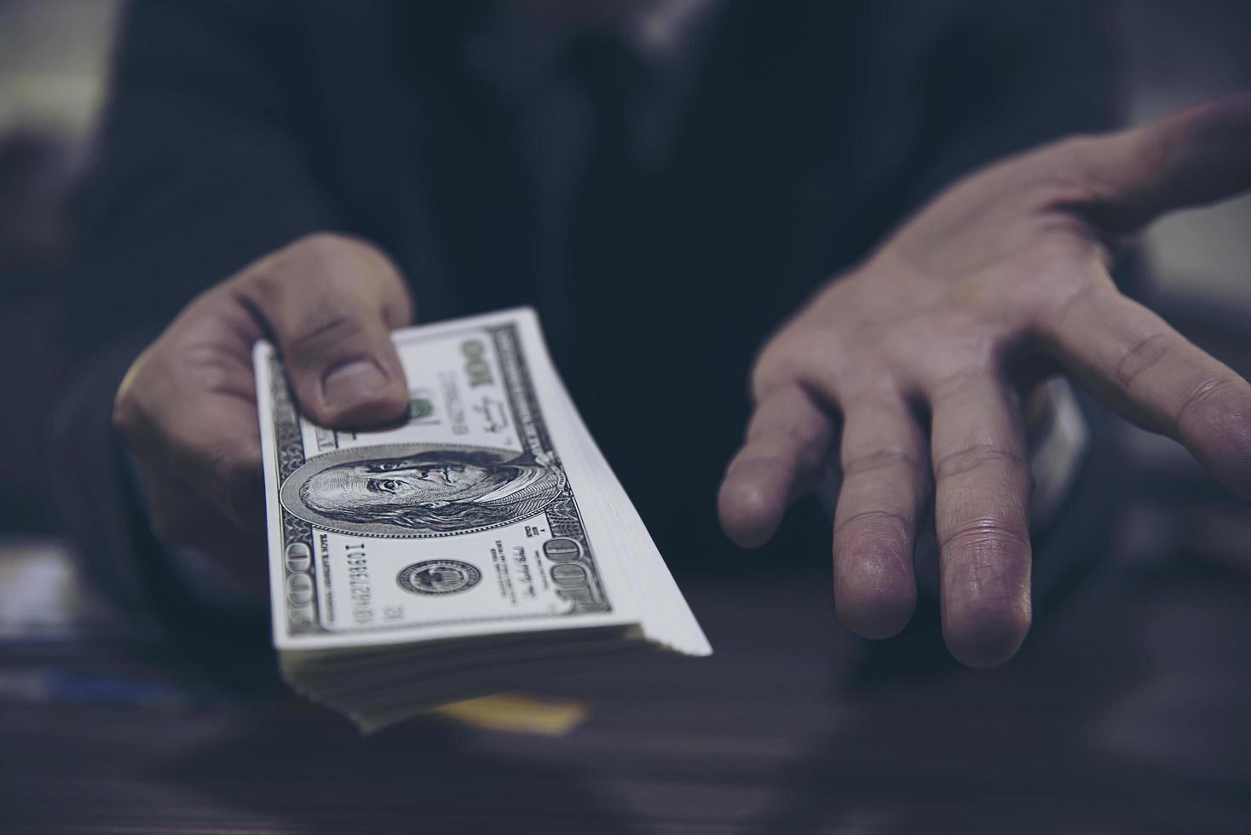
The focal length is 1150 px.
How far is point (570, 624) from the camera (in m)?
0.250
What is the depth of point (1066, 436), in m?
0.386
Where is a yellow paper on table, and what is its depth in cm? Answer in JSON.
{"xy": [517, 714], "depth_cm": 33.7}
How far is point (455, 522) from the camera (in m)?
0.297
